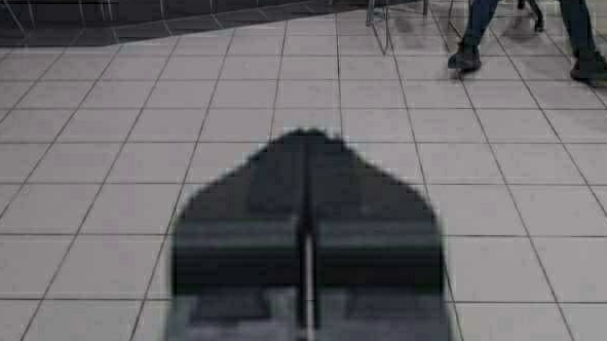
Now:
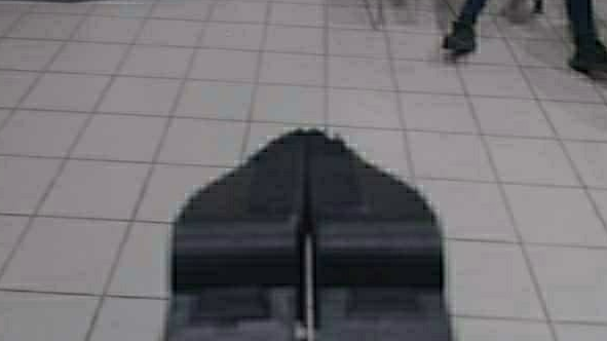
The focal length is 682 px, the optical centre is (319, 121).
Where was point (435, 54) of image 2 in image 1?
[443, 74]
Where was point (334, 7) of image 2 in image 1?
[344, 37]
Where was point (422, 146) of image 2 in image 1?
[433, 156]
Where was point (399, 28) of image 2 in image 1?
[407, 52]
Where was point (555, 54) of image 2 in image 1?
[557, 68]
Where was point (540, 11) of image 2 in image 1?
[541, 29]
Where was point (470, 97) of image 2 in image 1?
[478, 110]
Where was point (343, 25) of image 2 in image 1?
[354, 52]
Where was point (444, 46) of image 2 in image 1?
[451, 66]
